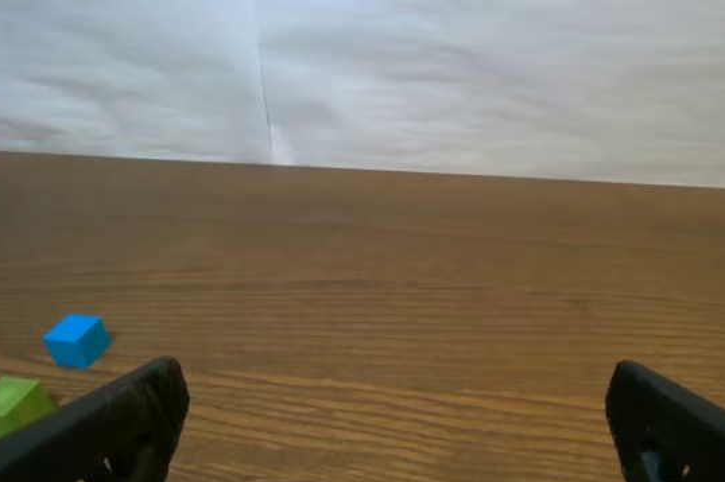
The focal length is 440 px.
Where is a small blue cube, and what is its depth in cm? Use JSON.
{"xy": [77, 341], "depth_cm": 30.8}
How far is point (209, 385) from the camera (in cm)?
31.0
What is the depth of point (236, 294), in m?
0.396
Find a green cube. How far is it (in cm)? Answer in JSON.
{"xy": [14, 403], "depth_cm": 26.2}
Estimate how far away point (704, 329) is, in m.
0.370
